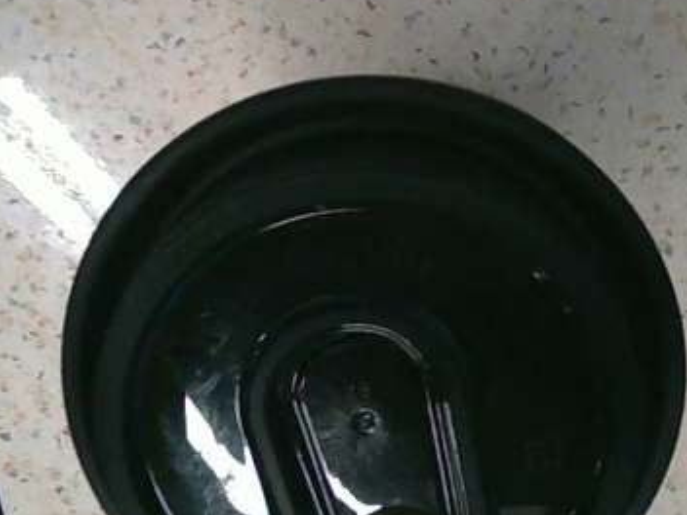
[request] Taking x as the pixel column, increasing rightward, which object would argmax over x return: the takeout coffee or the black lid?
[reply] the takeout coffee
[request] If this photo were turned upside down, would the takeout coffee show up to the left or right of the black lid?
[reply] left
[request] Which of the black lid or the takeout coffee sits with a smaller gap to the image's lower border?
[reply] the takeout coffee
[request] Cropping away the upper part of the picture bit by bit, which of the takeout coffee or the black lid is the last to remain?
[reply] the takeout coffee
